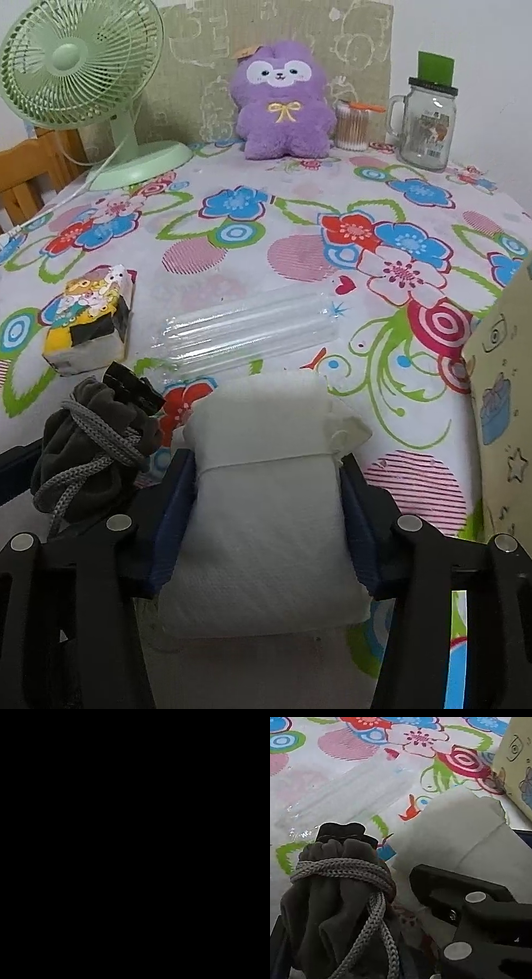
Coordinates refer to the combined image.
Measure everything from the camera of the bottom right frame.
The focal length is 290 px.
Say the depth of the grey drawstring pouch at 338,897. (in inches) 4.0 in.
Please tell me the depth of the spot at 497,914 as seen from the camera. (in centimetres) 7.9 cm.
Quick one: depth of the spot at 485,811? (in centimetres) 13.9 cm.
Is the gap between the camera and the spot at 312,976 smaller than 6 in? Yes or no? Yes.
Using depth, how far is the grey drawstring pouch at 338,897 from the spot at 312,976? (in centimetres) 3.0 cm.
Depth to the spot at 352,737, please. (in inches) 11.0 in.
